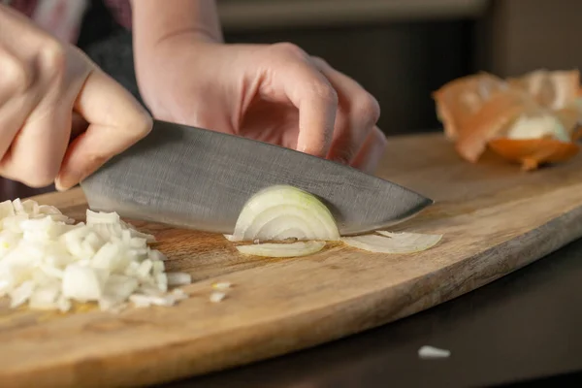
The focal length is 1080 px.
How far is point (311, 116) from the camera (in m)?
0.602
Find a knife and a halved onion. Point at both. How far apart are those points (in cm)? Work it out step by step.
Knife: pixel (232, 178), depth ≈ 59.4 cm
Halved onion: pixel (284, 217), depth ≈ 58.3 cm
Difference in the image plane ≈ 3.6 cm
Depth difference = 59.4 - 58.3 = 1.1 cm
Total distance = √(difference in the image plane² + depth difference²) = √(3.6² + 1.1²) = 3.8 cm
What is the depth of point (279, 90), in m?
0.638
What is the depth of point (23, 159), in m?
0.547
